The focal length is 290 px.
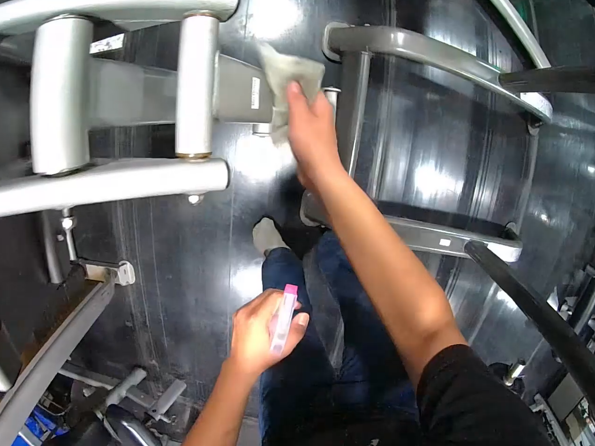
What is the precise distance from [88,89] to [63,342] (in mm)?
824

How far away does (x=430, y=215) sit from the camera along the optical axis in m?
1.113

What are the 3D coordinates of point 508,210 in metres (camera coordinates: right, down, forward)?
(1.025, -0.071, 1.110)

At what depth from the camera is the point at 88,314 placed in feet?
2.543

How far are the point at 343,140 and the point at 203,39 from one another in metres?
0.701

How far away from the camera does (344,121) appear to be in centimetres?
86.5

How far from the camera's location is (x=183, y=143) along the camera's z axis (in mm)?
255

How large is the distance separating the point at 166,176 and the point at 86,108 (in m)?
0.106

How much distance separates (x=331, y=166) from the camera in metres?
0.299

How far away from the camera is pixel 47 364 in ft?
1.666

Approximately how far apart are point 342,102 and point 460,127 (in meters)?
0.547

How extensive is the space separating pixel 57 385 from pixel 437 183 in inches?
117.30

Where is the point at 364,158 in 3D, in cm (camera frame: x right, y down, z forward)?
(24.6, -23.4, 101.8)

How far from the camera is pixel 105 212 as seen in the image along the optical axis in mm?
993

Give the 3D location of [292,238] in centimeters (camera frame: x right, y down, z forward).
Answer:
(-1.8, 5.8, 111.9)

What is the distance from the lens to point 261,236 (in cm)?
106.0

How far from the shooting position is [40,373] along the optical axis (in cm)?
46.6

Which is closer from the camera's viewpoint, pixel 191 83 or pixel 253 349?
pixel 191 83

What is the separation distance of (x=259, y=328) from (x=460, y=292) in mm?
1303
